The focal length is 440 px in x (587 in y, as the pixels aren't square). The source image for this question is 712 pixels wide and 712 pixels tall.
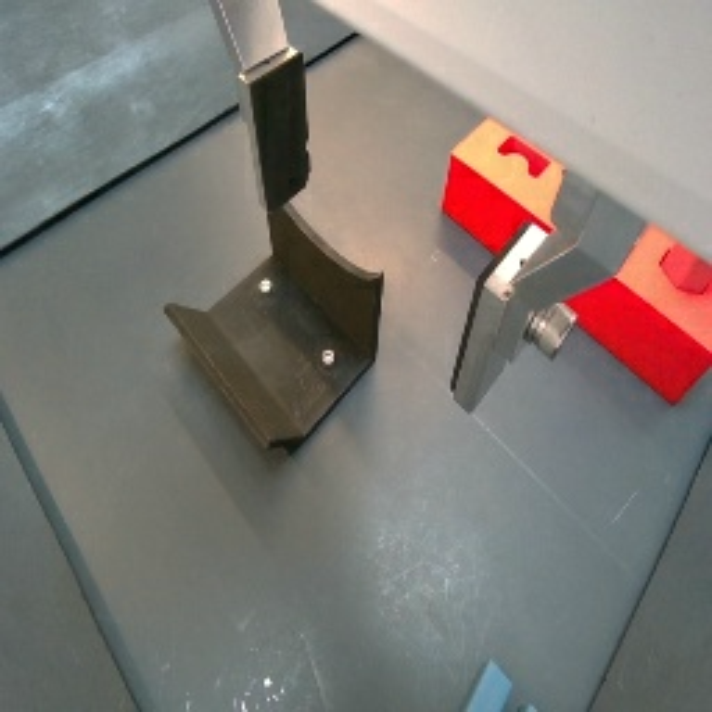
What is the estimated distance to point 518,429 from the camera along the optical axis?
31.9 centimetres

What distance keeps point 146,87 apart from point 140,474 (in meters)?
0.307

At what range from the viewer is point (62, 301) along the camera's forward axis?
36.6cm

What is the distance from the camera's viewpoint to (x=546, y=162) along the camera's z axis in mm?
381

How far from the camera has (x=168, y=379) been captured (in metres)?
0.334

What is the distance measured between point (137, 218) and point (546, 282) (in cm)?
40.6

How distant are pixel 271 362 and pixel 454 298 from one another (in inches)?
6.33

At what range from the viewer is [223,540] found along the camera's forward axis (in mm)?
281

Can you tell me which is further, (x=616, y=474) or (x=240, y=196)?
(x=240, y=196)

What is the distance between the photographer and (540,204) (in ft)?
1.156

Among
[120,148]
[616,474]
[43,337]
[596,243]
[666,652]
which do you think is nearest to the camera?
[596,243]

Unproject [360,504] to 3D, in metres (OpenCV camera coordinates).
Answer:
(0.008, 0.075, 0.293)

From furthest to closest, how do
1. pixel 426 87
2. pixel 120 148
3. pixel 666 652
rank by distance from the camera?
pixel 426 87 > pixel 120 148 > pixel 666 652

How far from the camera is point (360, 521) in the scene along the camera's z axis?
0.945ft

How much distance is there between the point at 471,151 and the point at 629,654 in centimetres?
30.1

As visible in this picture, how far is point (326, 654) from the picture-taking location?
0.254 meters

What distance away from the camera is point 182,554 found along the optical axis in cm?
27.7

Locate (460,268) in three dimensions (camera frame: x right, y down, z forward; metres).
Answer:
(0.101, -0.059, 0.389)

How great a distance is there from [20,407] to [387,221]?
1.060 ft

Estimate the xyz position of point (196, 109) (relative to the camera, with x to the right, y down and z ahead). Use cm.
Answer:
(-16.3, -19.8, 46.2)

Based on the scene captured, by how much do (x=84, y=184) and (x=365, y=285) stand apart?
0.992 feet

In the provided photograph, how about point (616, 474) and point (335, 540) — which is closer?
point (335, 540)

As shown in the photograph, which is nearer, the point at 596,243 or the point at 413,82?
the point at 596,243
